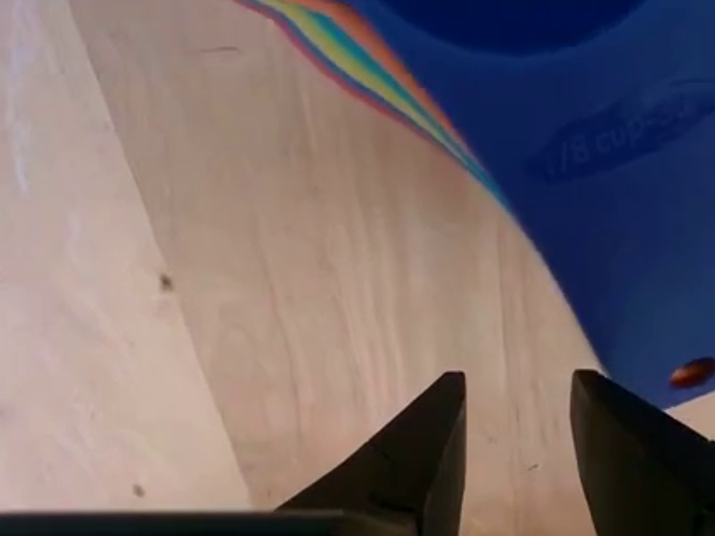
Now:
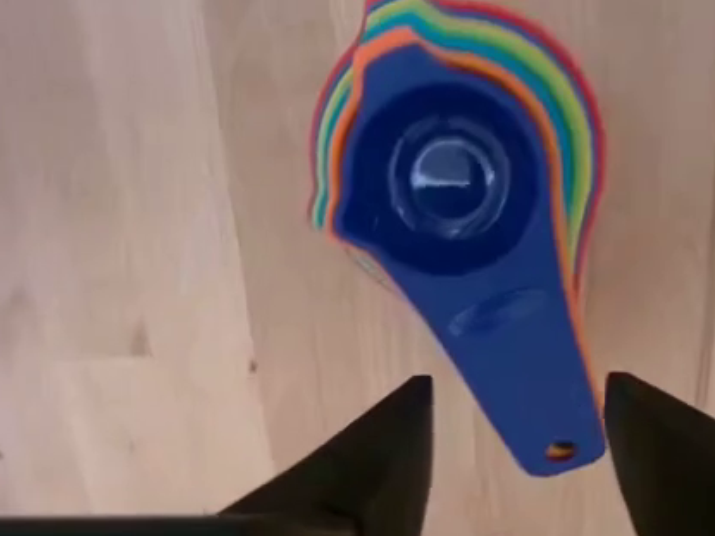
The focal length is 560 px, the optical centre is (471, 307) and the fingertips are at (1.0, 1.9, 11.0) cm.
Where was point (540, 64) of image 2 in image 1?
out of view
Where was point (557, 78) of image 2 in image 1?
out of view
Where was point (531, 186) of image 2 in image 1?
out of view
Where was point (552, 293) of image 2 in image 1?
out of view
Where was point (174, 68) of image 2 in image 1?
out of view
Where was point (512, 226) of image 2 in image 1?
out of view
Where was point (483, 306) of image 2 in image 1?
[595, 127]
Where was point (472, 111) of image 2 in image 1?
out of view
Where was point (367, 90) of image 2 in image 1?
out of view
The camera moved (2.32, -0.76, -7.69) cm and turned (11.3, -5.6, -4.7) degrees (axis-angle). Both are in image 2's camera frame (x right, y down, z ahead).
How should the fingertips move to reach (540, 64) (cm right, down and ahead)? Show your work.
In image 1: out of view, so can't triangulate
Depth by eye ≈ 14.3 cm
Right of the camera = (x − centre x) × depth ÷ focal length = (540 − 471) × 14.3 ÷ 560 = 1.8 cm
Down from the camera = (y − centre y) × depth ÷ focal length = (64 − 307) × 14.3 ÷ 560 = -6.2 cm
Offset = (right, down, depth) − fingertips = (1.8, -6.2, 14.3) − (1.0, 1.9, 11.0) = (0.8, -8.1, 3.3) cm
Would closing now pinch that exact spot? no
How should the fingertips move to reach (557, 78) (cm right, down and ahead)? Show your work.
In image 1: out of view, so can't triangulate
Depth by eye ≈ 14.4 cm
Right of the camera = (x − centre x) × depth ÷ focal length = (557 − 471) × 14.4 ÷ 560 = 2.2 cm
Down from the camera = (y − centre y) × depth ÷ focal length = (78 − 307) × 14.4 ÷ 560 = -5.9 cm
Offset = (right, down, depth) − fingertips = (2.2, -5.9, 14.4) − (1.0, 1.9, 11.0) = (1.2, -7.8, 3.4) cm
Would closing now pinch that exact spot? no
